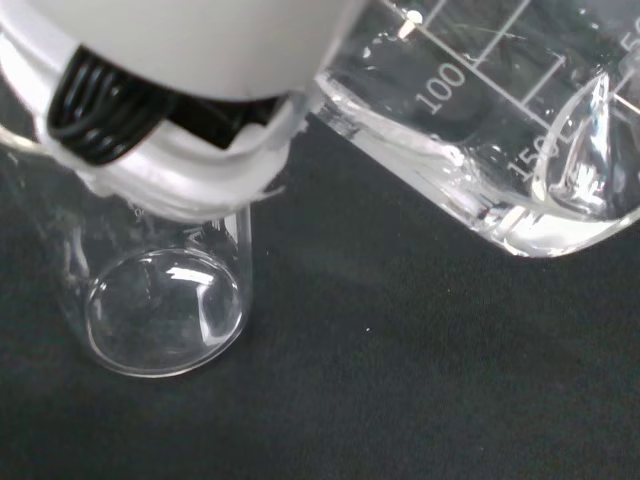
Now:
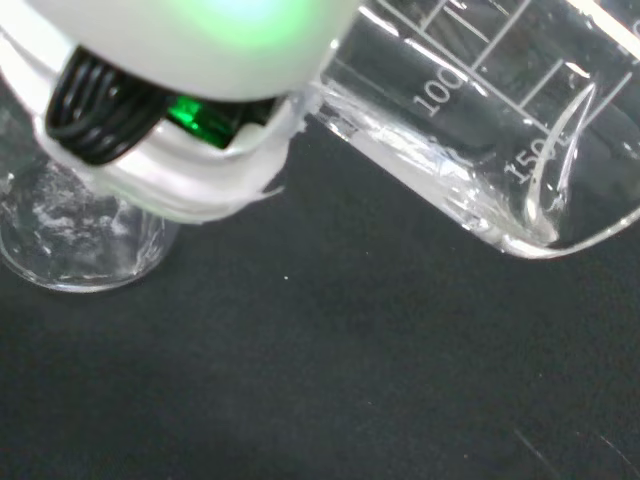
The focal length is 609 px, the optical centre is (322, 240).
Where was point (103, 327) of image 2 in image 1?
[192, 406]
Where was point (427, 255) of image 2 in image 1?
[515, 282]
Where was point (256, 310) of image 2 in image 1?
[342, 366]
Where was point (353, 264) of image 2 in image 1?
[436, 304]
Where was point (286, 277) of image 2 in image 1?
[368, 329]
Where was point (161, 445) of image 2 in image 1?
out of view
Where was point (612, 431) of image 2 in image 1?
out of view
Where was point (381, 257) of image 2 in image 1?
[465, 292]
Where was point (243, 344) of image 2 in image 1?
[334, 403]
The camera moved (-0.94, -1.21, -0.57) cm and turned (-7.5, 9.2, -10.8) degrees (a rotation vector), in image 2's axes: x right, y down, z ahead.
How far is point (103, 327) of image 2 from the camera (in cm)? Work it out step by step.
Same point in image 1: (192, 406)
Lens distortion: small
Without the rotation = (192, 406) rotated by (7.5, -9.2, 10.8) degrees = (68, 292)
Disparity in x = 68 - 103 = -35 px
Pixels from centre = 68 - 322 = -254 px
Depth = (focal length * move right - pixels from centre * move ahead) / disparity = (609 * (-0.94) - (-254) * (-0.57)) / (-35) = (-572.46 - 144.78) / (-35) = -717.24 / (-35) = 20.5 cm
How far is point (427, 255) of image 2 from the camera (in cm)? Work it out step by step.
Same point in image 1: (515, 282)
Lens distortion: small
Without the rotation = (515, 282) rotated by (7.5, -9.2, 10.8) degrees = (408, 227)
Disparity in y = 227 - 255 = -28 px
Pixels from centre = 227 - 240 = -13 px
Depth = (focal length * move down - pixels from centre * move ahead) / disparity = (609 * (-1.21) - (-13) * (-0.57)) / (-28) = (-736.89 - 7.41) / (-28) = -744.3 / (-28) = 26.6 cm
